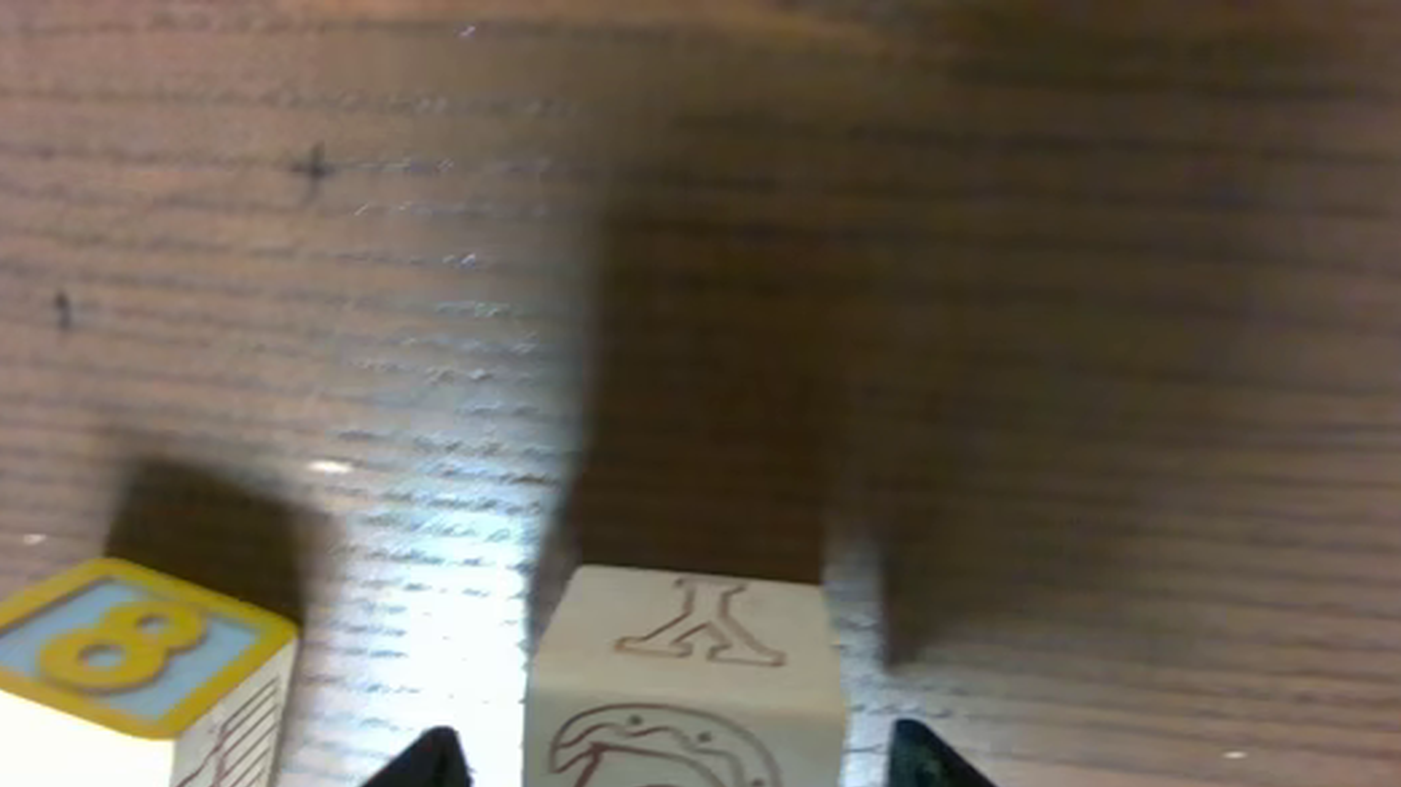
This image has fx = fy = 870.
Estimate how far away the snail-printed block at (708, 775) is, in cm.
8.6
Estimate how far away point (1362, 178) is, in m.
0.090
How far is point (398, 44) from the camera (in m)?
0.096
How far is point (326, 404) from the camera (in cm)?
10.7
